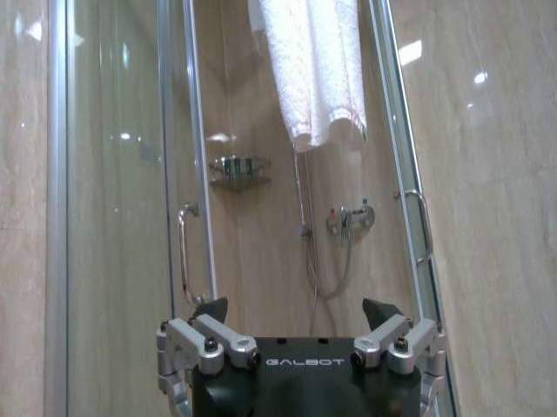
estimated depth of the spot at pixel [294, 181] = 1343 mm
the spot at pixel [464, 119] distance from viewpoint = 1059 mm
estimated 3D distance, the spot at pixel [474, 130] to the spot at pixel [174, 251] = 1069 mm
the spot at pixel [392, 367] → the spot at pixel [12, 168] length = 855 mm
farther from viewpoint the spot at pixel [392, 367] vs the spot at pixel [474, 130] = The spot at pixel [474, 130]
